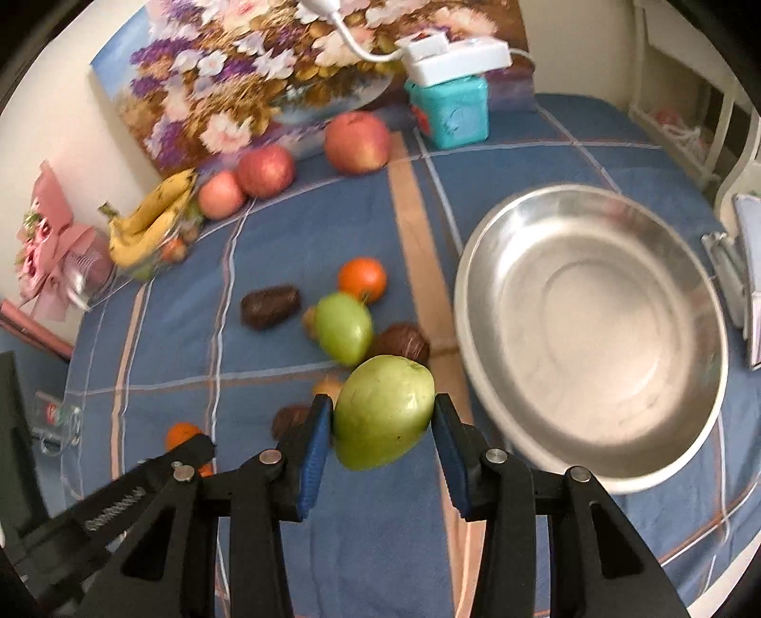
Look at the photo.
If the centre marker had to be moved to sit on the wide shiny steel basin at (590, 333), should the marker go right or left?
Right
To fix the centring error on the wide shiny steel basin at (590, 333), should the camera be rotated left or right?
Right
